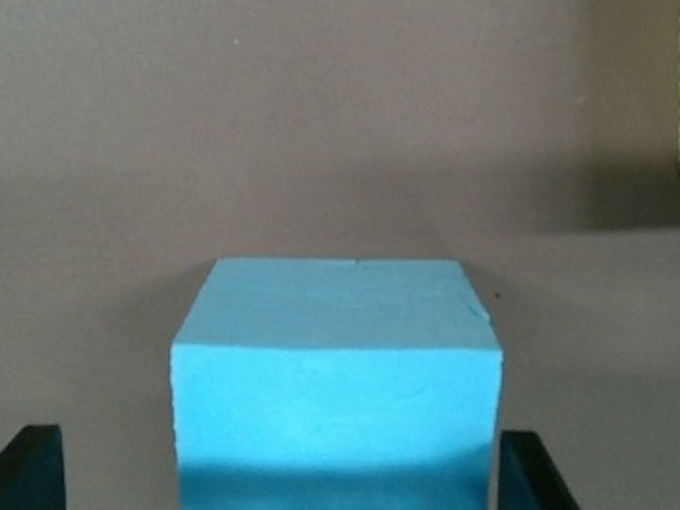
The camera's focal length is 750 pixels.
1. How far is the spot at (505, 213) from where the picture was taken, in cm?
18.7 cm
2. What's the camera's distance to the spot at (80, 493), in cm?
20.9 cm
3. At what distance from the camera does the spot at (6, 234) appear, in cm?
18.8 cm
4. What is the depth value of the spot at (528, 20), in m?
0.173 m
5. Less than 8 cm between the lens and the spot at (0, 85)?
No
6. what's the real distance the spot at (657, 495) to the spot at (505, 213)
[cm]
9.0 cm
